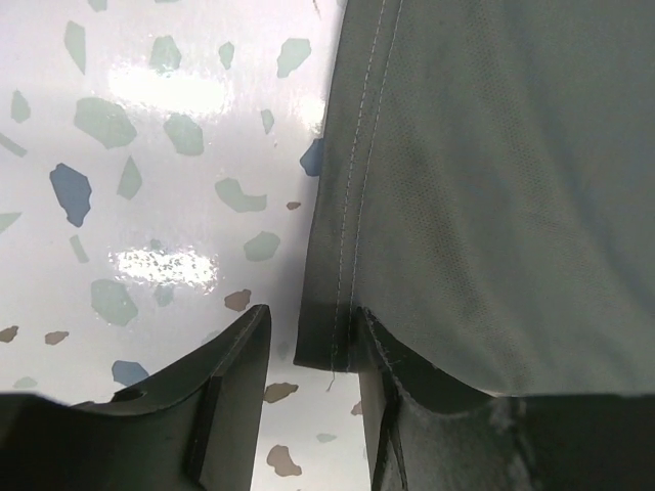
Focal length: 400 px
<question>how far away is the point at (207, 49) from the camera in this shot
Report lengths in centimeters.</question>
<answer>13.5 centimeters, roughly.</answer>
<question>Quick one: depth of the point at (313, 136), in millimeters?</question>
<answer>147 millimeters from the camera.</answer>
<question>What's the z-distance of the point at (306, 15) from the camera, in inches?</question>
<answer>It's roughly 5.4 inches from the lens.</answer>
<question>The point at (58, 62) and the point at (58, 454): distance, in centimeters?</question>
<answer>It's about 13.9 centimeters.</answer>
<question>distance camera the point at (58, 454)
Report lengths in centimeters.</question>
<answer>3.7 centimeters, roughly.</answer>
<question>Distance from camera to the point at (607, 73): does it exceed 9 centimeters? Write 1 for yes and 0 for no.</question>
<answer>1</answer>
